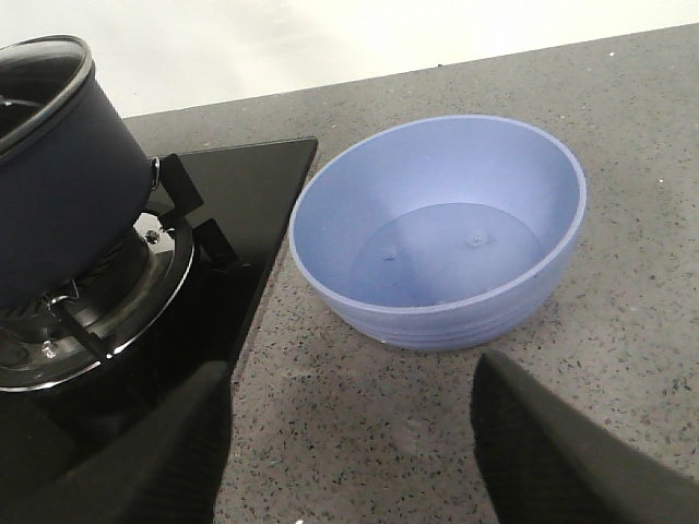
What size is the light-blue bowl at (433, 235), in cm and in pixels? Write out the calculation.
Actual size ~ 13.7 cm
Edge pixels: (291, 233), (577, 233)
Size in the image = 577 - 291 = 286 px
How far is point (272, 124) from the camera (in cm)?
52.1
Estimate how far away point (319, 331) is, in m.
0.322
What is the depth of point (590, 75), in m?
0.436
